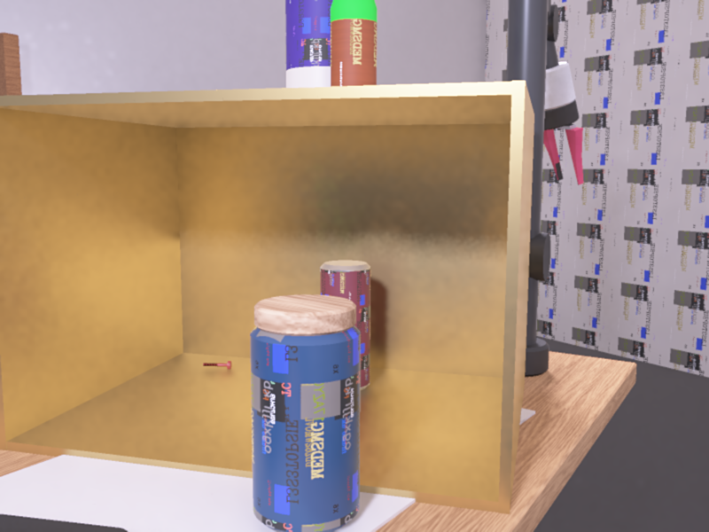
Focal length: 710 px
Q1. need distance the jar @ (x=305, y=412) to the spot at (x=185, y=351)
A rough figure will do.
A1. 19 inches

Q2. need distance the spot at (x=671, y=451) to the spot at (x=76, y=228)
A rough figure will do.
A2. 95 inches

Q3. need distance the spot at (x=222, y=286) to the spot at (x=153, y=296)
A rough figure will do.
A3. 3 inches

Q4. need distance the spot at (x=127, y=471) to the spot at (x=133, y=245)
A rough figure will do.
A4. 12 inches

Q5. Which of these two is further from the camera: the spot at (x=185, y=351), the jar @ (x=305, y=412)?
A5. the spot at (x=185, y=351)

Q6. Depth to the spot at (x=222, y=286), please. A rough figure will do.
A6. 35 inches

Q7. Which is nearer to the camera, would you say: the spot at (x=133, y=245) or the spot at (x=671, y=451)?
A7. the spot at (x=133, y=245)

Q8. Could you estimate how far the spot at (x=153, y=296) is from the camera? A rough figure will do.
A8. 33 inches

